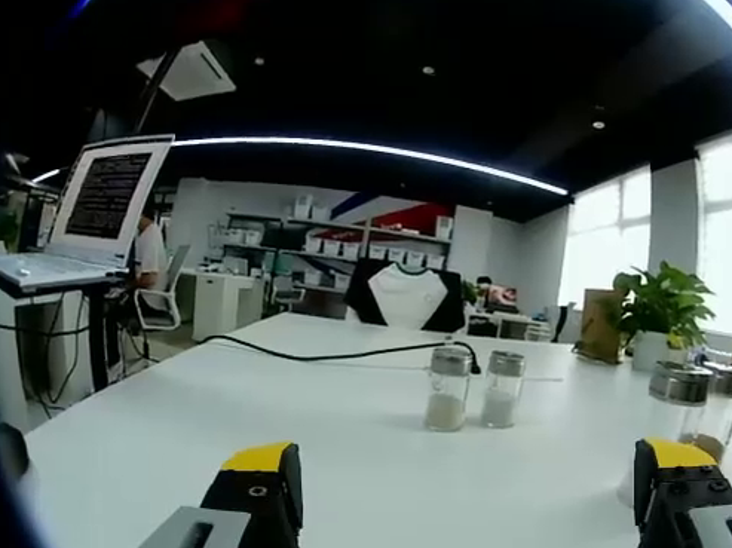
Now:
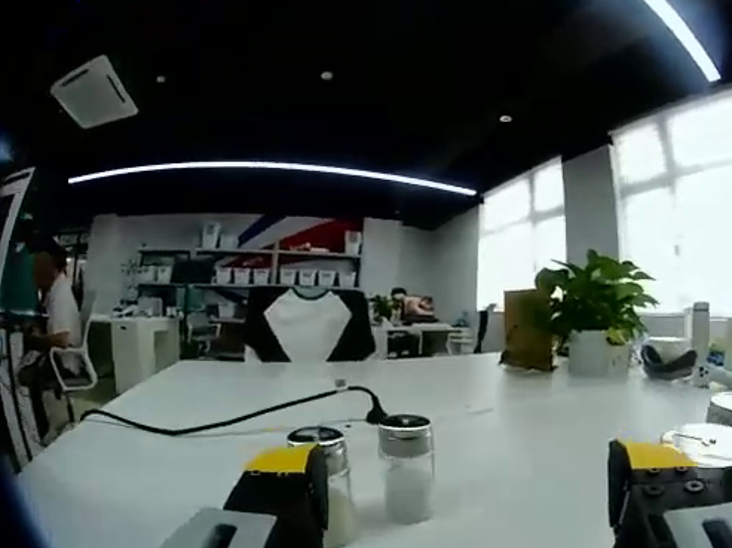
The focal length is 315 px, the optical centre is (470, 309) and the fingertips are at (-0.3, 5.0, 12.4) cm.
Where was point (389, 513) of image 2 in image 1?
[483, 419]
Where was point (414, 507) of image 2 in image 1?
[502, 416]
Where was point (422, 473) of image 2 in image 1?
[510, 396]
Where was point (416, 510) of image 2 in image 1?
[502, 418]
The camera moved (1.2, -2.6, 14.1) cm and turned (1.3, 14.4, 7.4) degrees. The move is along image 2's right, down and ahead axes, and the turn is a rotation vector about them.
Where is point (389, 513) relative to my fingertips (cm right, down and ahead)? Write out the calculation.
Same point in image 1: (483, 419)
Lens distortion: too large to triangulate
Depth by eye ≈ 22.1 cm
Right of the camera ≈ -6.9 cm
Down from the camera ≈ 17.3 cm
From the fingertips = (right, down, depth) - fingertips = (-6.9, 17.3, 22.1) - (-0.3, 5.0, 12.4) = (-6.6, 12.3, 9.7) cm
Would closing now pinch that exact spot? no
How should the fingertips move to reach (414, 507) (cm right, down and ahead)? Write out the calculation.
Same point in image 1: (502, 416)
Lens distortion: too large to triangulate
Depth by eye ≈ 21.8 cm
Right of the camera ≈ -4.6 cm
Down from the camera ≈ 16.1 cm
From the fingertips = (right, down, depth) - fingertips = (-4.6, 16.1, 21.8) - (-0.3, 5.0, 12.4) = (-4.3, 11.1, 9.4) cm
Would closing now pinch that exact spot? no
